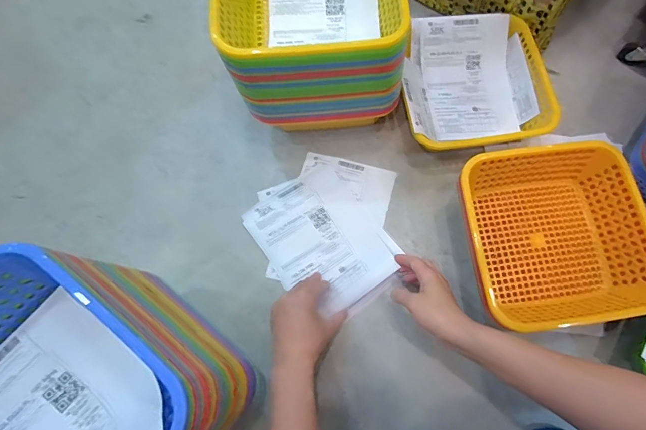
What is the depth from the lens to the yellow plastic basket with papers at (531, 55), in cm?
62.9
